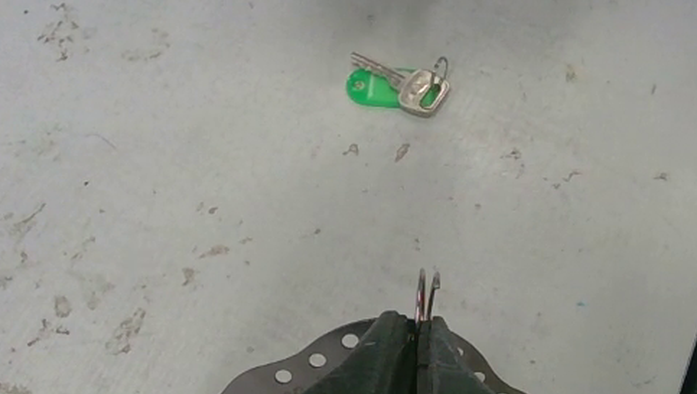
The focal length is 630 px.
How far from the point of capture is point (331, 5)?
348mm

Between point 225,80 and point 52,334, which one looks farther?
point 225,80

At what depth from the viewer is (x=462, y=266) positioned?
276 millimetres

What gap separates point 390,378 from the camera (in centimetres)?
10.0

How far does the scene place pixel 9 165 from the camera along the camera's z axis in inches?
12.79

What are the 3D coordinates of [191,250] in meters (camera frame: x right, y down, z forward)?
(-0.070, 0.025, 0.294)

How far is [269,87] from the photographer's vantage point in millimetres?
329

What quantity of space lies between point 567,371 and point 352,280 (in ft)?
0.332

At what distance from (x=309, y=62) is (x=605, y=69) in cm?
15.2

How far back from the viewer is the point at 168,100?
33.2 centimetres

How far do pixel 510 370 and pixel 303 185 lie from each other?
12.8 cm

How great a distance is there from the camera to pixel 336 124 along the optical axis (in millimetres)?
315

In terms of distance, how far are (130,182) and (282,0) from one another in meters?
0.126

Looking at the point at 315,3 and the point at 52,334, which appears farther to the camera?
the point at 315,3

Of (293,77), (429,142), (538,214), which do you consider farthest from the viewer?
(293,77)

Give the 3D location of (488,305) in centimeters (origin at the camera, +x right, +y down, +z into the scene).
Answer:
(6.1, 4.7, 26.6)

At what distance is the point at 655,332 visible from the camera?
0.827ft

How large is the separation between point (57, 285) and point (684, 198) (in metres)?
0.290

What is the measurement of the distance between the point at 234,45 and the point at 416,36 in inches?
3.72

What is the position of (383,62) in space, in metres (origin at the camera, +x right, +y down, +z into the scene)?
(0.019, -0.068, 0.328)

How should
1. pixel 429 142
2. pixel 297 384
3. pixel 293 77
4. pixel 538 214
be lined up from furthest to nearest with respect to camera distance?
1. pixel 293 77
2. pixel 429 142
3. pixel 538 214
4. pixel 297 384

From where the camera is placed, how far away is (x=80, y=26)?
0.359 meters
